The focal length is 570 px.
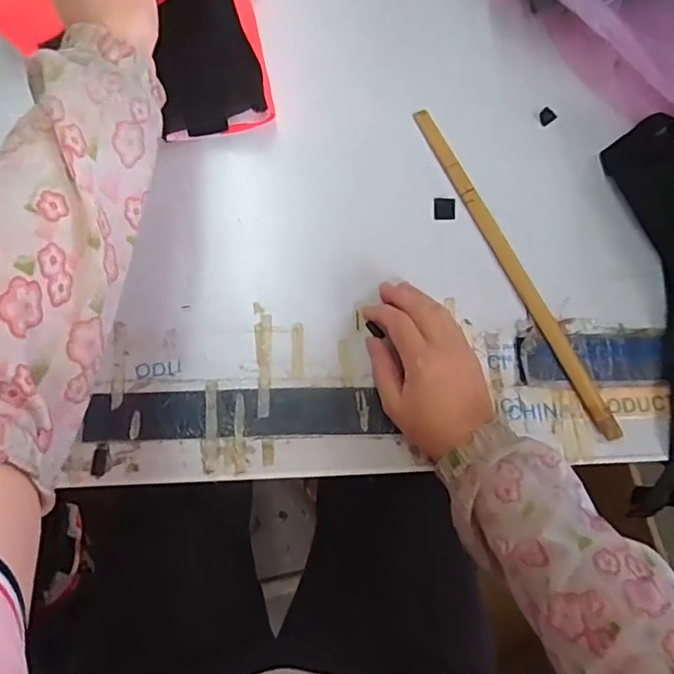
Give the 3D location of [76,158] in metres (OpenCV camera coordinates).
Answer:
(-0.141, -0.097, 0.292)

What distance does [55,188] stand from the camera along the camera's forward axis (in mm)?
289

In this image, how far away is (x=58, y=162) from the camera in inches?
11.48

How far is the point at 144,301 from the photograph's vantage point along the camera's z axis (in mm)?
488

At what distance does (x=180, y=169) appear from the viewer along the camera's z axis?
49.6 cm

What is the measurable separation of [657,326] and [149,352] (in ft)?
1.49

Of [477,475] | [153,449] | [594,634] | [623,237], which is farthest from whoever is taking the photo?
[623,237]

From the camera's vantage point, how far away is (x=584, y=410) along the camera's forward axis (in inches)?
19.91

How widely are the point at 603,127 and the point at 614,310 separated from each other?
180 mm

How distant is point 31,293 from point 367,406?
29.2 cm

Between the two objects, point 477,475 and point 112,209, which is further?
point 477,475

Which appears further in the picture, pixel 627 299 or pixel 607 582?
pixel 627 299

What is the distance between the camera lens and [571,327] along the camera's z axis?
1.704ft

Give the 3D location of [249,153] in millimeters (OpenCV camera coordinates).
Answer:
(-84, -175, 517)

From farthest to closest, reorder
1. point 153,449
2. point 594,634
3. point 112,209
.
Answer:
point 153,449 > point 594,634 > point 112,209

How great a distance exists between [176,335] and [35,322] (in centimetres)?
21.3

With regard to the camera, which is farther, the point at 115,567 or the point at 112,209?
the point at 115,567

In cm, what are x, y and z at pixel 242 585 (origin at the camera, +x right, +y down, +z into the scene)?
(-9.3, 23.8, 57.5)

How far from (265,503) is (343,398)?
756mm

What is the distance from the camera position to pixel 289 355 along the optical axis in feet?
1.63

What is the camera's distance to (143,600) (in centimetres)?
54.8

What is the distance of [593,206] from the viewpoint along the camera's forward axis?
21.56 inches

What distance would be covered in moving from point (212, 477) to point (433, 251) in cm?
27.6
